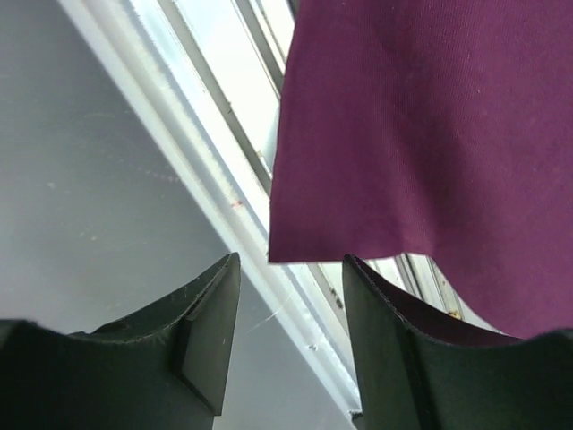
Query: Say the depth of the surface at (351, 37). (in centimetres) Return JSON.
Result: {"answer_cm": 12.0}
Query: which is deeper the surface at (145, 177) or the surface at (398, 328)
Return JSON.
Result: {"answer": "surface at (145, 177)"}
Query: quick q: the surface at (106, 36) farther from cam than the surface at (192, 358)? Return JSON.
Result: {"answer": true}
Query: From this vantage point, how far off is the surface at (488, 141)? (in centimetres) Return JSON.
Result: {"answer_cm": 13.0}
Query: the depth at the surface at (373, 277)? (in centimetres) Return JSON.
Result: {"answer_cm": 11.5}
